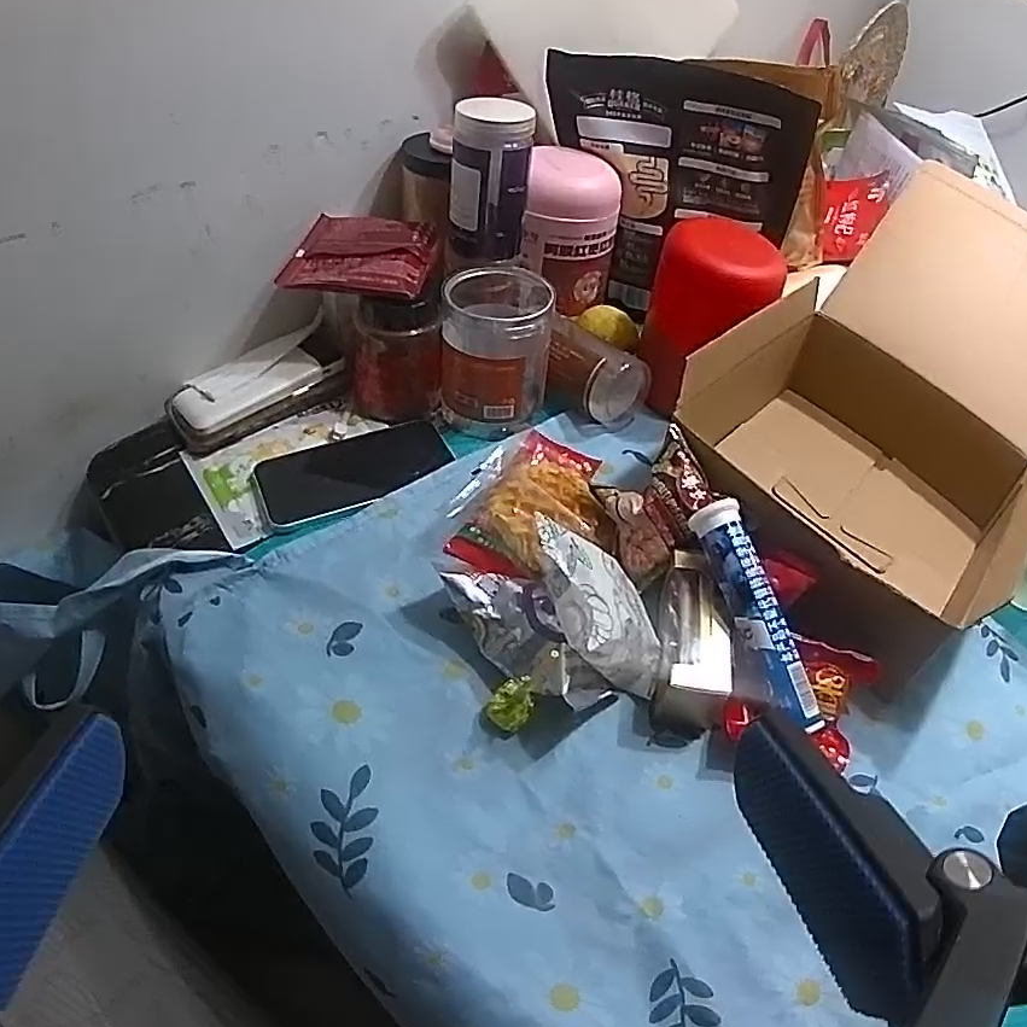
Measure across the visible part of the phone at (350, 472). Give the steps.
Real size ~ 14.3 cm
Edges: (261, 500), (444, 444)
Size in the image = sqrt((444 - 261)**2 + (500 - 444)**2) = 191 px
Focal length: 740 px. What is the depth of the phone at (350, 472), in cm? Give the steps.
Distance = focal length * real size / size in the image = 740 * 14.3 / 191 = 55.4 cm
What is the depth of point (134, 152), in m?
0.453
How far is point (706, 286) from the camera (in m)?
0.499
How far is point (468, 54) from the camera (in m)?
0.567
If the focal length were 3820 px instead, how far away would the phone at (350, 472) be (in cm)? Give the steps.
Distance = focal length * real size / size in the image = 3820 * 14.3 / 191 = 286.0 cm
